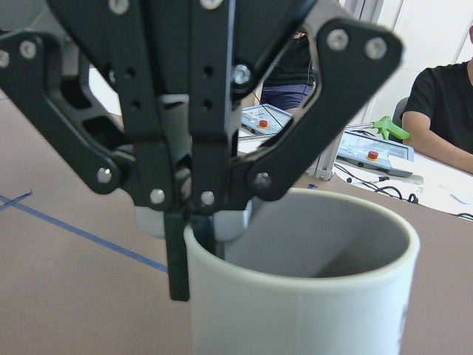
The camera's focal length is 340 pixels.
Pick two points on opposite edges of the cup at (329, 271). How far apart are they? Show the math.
Real span ≈ 7.8 cm
Opposite edges: (190, 271), (413, 271)
Span in pixels = 413 - 190 = 223 px
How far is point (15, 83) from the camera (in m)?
0.11
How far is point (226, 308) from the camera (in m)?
0.11
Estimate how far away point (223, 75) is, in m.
0.10
